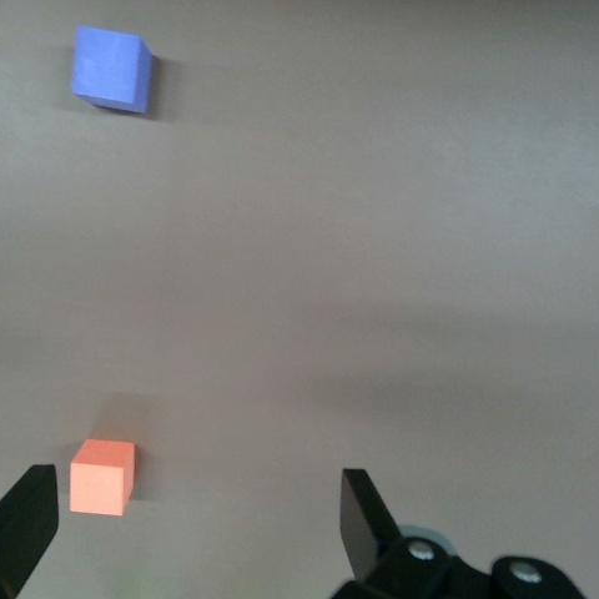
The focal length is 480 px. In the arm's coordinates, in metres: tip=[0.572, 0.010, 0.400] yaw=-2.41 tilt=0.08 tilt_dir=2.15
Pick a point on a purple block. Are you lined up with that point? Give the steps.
Purple block: pixel (110, 68)
Where the gripper would land: (226, 284)
Offset right in the image ~ -0.105 m
Offset up in the image ~ 0.220 m
Image right, in the arm's axes = (cos(yaw), sin(yaw)) = (cos(-2.41), sin(-2.41)) = (-0.744, -0.668)
Image up, in the arm's axes = (-sin(yaw), cos(yaw)) = (0.668, -0.744)
Move = offset right * image right + offset up * image up = -0.105 * (-0.744, -0.668) + 0.220 * (0.668, -0.744) = (0.225, -0.094) m
Goal = tip + move = (0.572, 0.010) + (0.225, -0.094) = (0.797, -0.084) m
Length of the move = sqrt(0.225**2 + (-0.094)**2) = 0.244 m
Lined up (within 0.02 m)? 0.244 >= 0.02, so no
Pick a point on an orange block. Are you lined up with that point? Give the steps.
Orange block: pixel (102, 476)
Where the gripper would land: (226, 284)
Offset right in the image ~ -0.146 m
Offset up in the image ~ -0.212 m
Image right, in the arm's axes = (cos(yaw), sin(yaw)) = (cos(-2.41), sin(-2.41)) = (-0.744, -0.668)
Image up, in the arm's axes = (-sin(yaw), cos(yaw)) = (0.668, -0.744)
Move = offset right * image right + offset up * image up = -0.146 * (-0.744, -0.668) + (-0.212) * (0.668, -0.744) = (-0.033, 0.255) m
Goal = tip + move = (0.572, 0.010) + (-0.033, 0.255) = (0.539, 0.265) m
Length of the move = sqrt((-0.033)**2 + 0.255**2) = 0.257 m
Lined up (within 0.02 m)? 0.257 >= 0.02, so no
